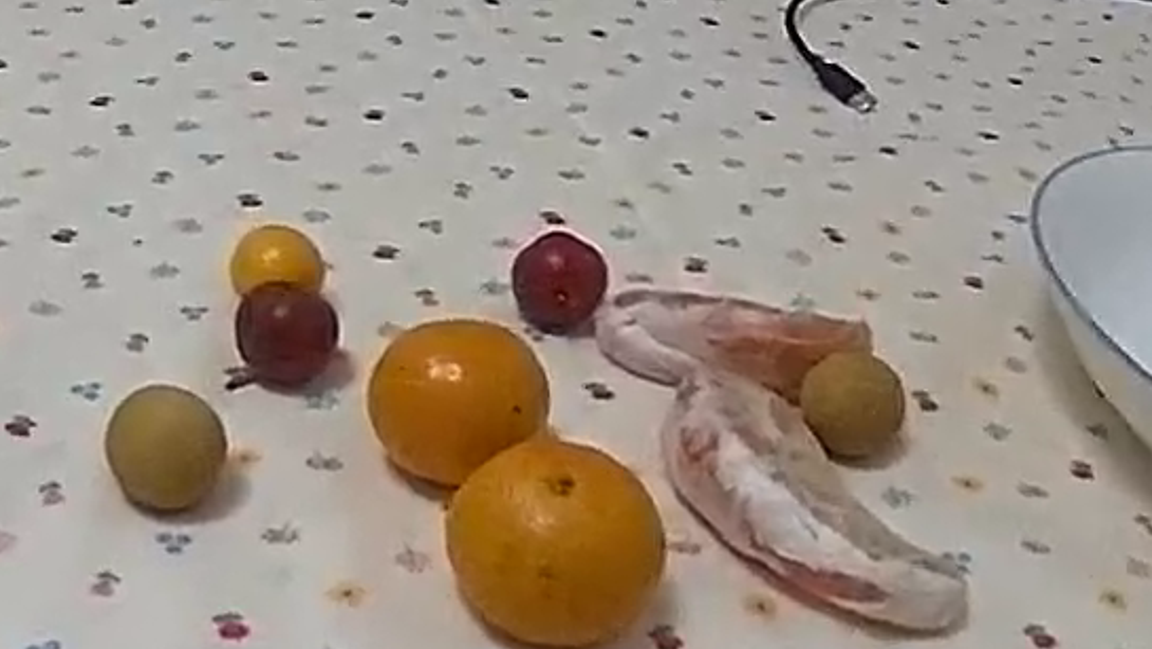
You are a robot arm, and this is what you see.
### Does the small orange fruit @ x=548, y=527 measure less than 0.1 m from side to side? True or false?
True.

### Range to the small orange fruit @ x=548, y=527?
0.301 m.

